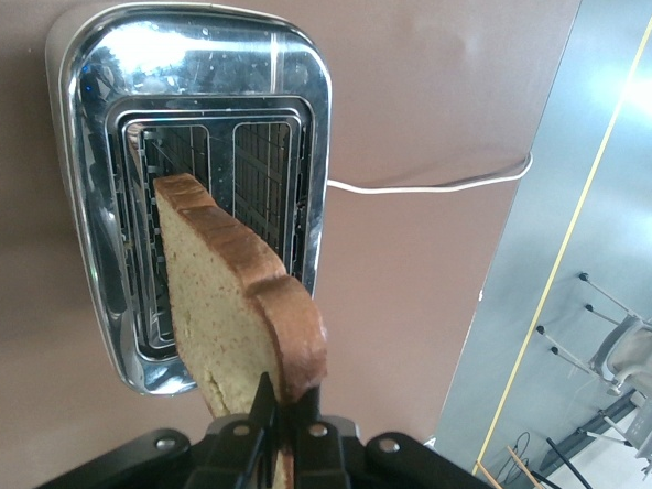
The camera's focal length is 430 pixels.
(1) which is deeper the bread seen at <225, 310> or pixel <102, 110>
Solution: Pixel <102, 110>
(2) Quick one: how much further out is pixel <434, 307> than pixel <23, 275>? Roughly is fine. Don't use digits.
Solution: Fifteen inches
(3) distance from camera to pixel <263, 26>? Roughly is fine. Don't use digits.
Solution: Nine inches
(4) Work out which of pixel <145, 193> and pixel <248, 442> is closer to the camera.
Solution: Pixel <248, 442>
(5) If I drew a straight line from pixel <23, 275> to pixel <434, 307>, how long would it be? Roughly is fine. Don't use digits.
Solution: Twenty-four inches
